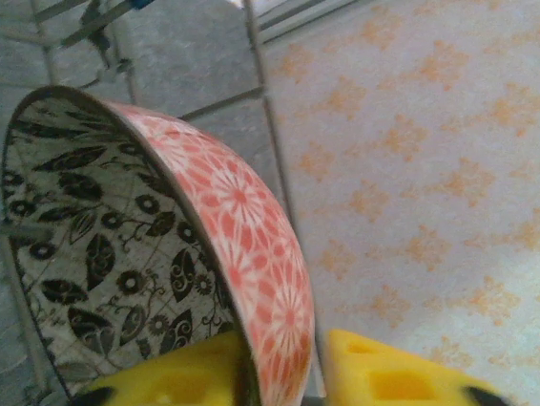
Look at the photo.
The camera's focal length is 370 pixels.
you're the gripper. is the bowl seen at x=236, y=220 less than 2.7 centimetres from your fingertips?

No.

